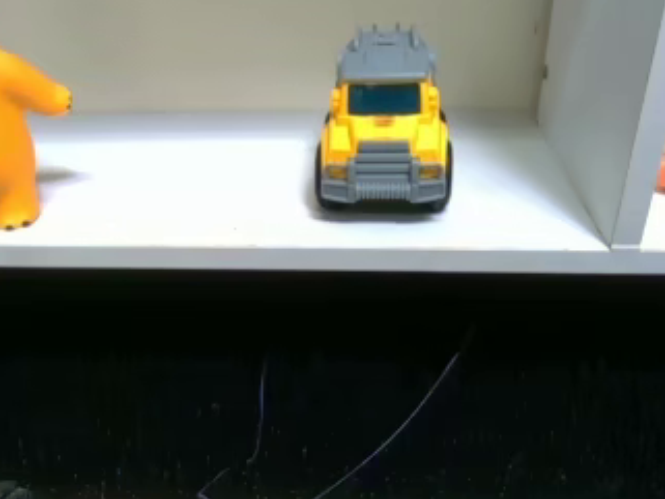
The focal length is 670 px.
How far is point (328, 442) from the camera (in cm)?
33.0
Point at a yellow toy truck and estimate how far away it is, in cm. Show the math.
Pixel: (386, 150)
Endpoints: (327, 118), (447, 120)
Size in the image = √((447 - 327)² + (120 - 118)²) = 120 px
True size ≈ 5.5 cm
Depth = focal length · true size / size in the image = 670 · 5.5 / 120 = 30.7 cm
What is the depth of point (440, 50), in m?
0.430
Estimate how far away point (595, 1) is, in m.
0.320
